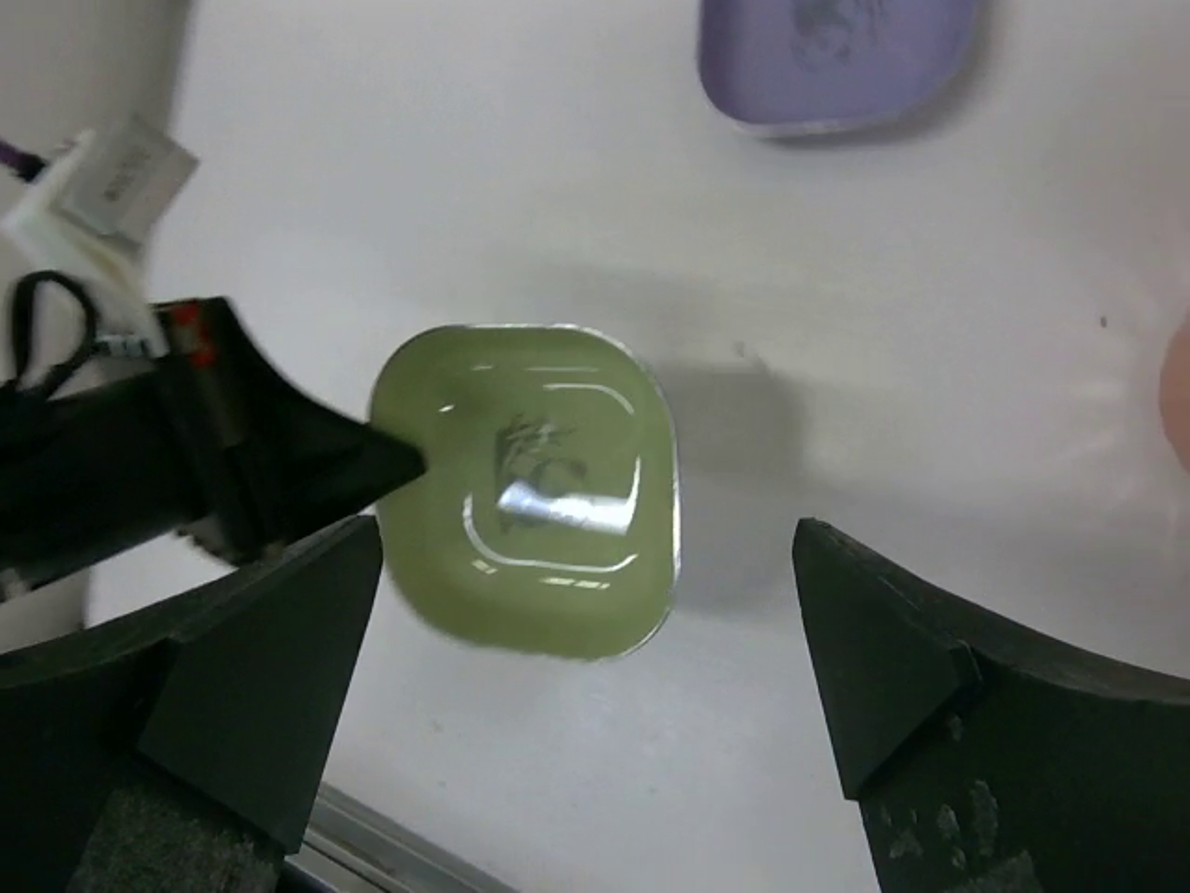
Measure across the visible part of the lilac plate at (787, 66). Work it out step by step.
True span ≈ 14.2 cm
Opposite edges: (700, 67), (958, 67)
Apparent span = 958 − 700 = 258 px
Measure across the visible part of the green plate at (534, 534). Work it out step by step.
True span ≈ 14.3 cm
Opposite edges: (524, 328), (524, 650)
Apparent span = 650 − 328 = 322 px
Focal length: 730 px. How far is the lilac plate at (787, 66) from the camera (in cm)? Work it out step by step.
Distance from the camera = focal length × true span / apparent span = 730 × 14.2 / 258 = 40.2 cm
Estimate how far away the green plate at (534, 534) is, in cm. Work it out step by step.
Distance from the camera = focal length × true span / apparent span = 730 × 14.3 / 322 = 32.4 cm
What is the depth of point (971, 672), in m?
0.08
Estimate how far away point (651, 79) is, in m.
0.47
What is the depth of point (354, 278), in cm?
56.5
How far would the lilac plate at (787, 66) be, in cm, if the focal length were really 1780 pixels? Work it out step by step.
Distance from the camera = focal length × true span / apparent span = 1780 × 14.2 / 258 = 98.0 cm
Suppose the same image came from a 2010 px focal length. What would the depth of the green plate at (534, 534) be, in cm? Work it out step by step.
Distance from the camera = focal length × true span / apparent span = 2010 × 14.3 / 322 = 89.3 cm
